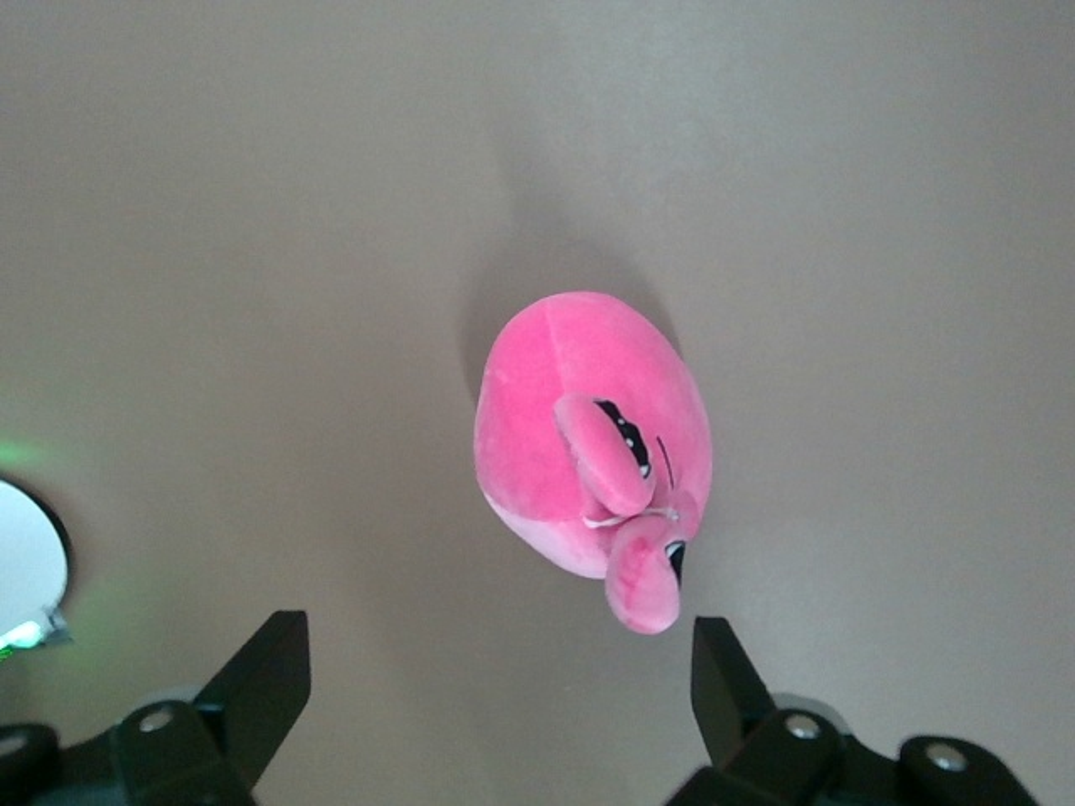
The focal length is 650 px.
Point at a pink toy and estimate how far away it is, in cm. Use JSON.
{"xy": [587, 435], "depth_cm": 29.4}
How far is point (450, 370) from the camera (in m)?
0.49
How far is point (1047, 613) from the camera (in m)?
0.47
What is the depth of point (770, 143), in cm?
42.0
